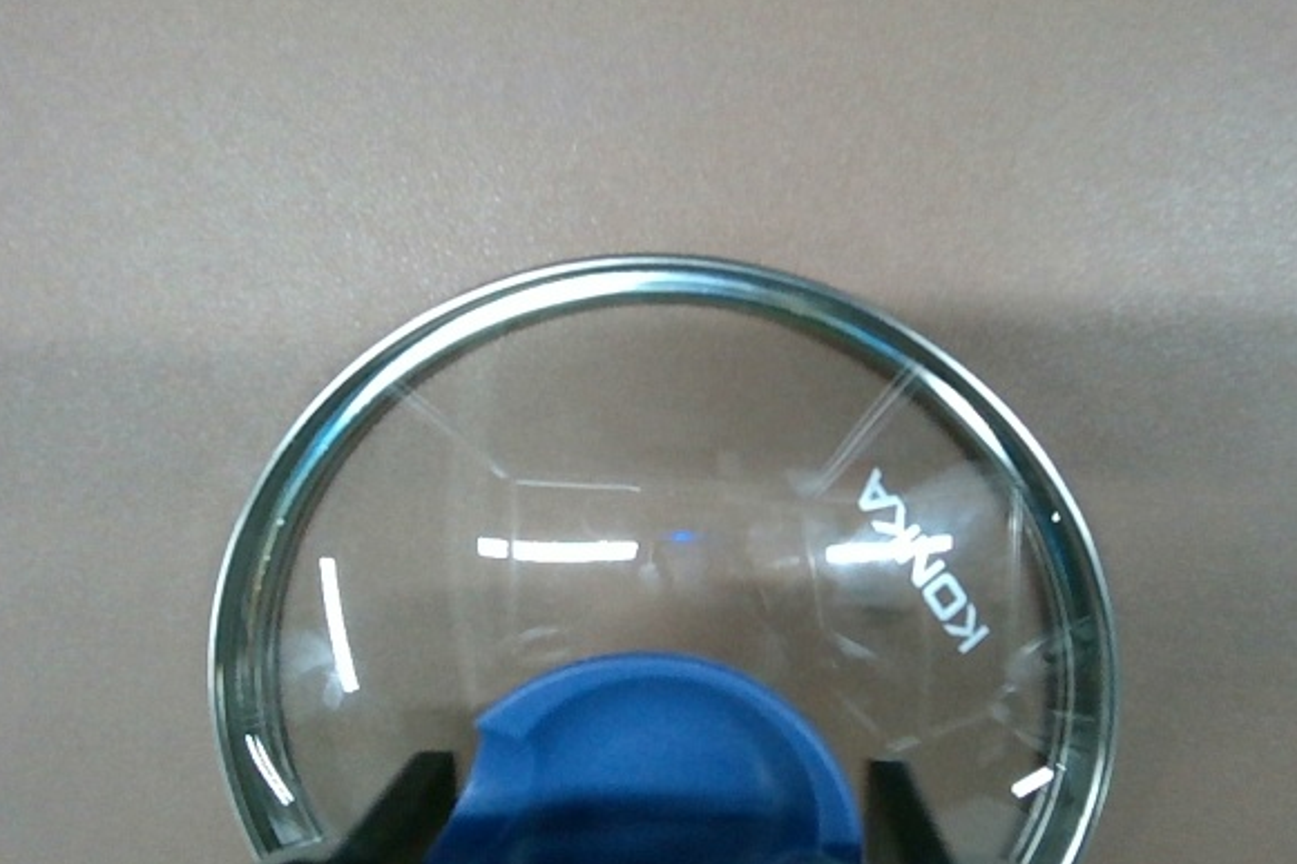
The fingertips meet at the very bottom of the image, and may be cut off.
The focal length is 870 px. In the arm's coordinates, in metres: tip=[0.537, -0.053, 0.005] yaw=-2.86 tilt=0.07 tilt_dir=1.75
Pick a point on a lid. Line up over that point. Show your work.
Lid: at (704, 458)
Where the gripper would land: (660, 823)
Error right in the image ≈ 0.010 m
Error up in the image ≈ 0.068 m
Image right, in the arm's axes = (cos(yaw), sin(yaw)) = (cos(-2.86), sin(-2.86)) = (-0.961, -0.278)
Image up, in the arm's axes = (-sin(yaw), cos(yaw)) = (0.278, -0.961)
Move = error right · image right + error up · image up = 0.010 · (-0.961, -0.278) + 0.068 · (0.278, -0.961) = (0.009, -0.068) m
New position = tip + move = (0.537, -0.053) + (0.009, -0.068) = (0.546, -0.121) m
Distance to move = √(0.009² + (-0.068)²) = 0.069 m
Lined up before moving (within 0.02 m)? 0.069 ≥ 0.02, so no
